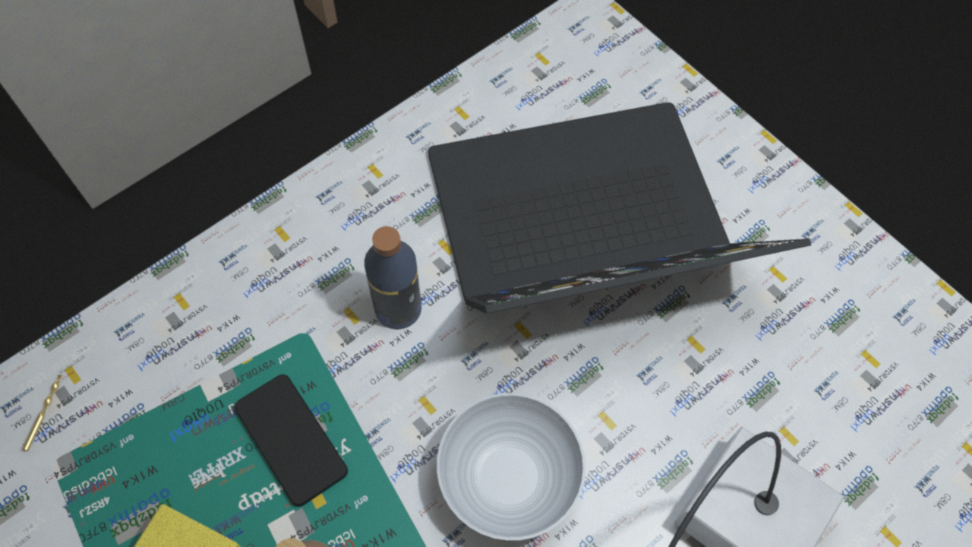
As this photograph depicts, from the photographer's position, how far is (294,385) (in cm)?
107.4

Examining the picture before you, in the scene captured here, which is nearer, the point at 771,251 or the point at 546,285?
the point at 771,251

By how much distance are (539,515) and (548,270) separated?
1.001 ft

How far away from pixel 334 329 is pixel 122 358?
25.5cm

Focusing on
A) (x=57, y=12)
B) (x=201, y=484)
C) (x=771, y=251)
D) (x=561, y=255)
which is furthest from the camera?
(x=57, y=12)

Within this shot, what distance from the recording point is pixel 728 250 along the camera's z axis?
1.015m

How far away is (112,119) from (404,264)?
130.7 centimetres

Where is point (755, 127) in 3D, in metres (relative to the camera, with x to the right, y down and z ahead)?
(0.374, -0.203, 1.260)

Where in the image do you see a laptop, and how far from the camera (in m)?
(580, 208), 1.183 m

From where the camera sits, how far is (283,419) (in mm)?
1054

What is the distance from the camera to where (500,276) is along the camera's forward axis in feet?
3.730

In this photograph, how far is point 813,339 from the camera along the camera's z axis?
3.668ft

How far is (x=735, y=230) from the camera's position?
3.890ft

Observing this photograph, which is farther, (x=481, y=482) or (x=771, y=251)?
(x=481, y=482)

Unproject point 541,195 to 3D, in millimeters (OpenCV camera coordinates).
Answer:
(73, -102, 1190)

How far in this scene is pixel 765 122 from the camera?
7.651ft

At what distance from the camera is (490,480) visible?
1.030m

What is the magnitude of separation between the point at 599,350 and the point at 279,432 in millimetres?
392
